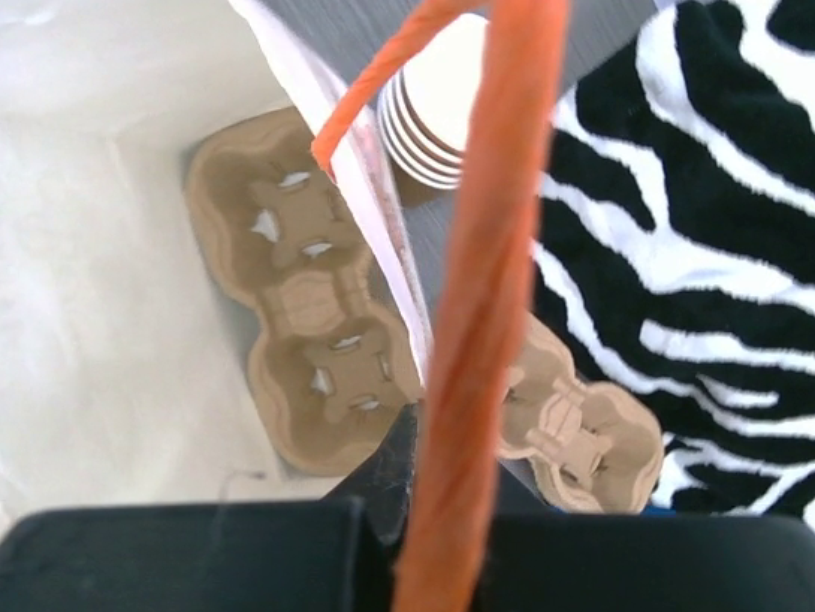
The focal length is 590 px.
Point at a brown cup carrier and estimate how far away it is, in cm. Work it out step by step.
Pixel: (589, 440)
Edges: (535, 477), (610, 383)
Size in the image = √((610 - 535)² + (477 - 383)²) = 120 px
Actual size ≈ 9.7 cm
Depth = focal length · actual size / size in the image = 590 · 9.7 / 120 = 47.7 cm
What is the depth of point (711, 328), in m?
0.437
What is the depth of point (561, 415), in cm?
45.0
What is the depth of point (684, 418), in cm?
51.0
